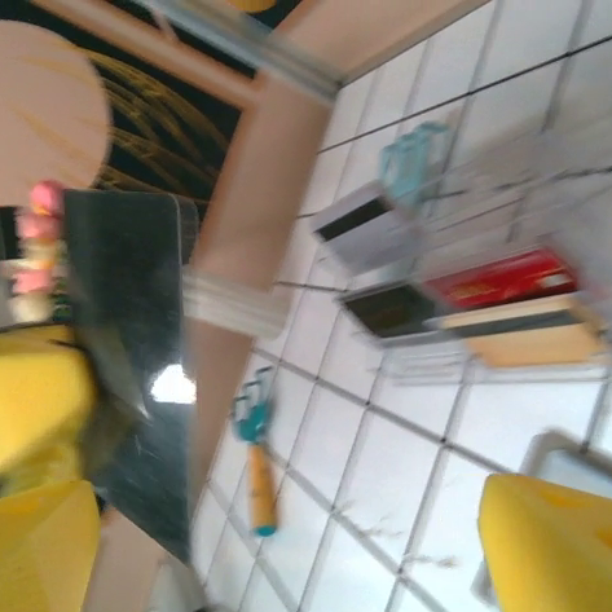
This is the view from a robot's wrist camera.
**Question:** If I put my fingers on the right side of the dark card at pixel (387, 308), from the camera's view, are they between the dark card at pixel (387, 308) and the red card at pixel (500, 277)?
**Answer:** Yes

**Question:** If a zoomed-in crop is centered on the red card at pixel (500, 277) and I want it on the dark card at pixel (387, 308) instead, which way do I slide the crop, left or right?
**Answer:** Left

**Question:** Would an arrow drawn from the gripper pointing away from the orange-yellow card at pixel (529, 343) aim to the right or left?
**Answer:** Left

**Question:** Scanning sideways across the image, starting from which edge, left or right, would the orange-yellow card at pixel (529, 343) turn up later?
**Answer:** Left

